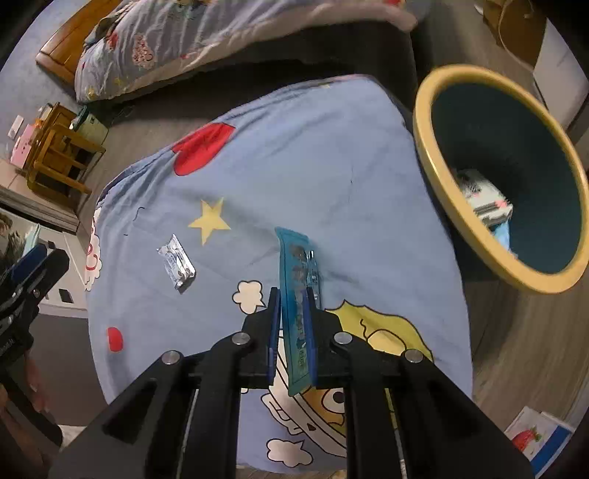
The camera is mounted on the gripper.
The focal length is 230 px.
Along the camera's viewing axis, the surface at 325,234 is eighteen centimetres out.
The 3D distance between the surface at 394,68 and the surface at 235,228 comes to thirty-eight centimetres.
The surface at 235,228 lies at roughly twenty-one centimetres from the camera.
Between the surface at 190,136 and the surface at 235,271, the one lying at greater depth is the surface at 190,136.
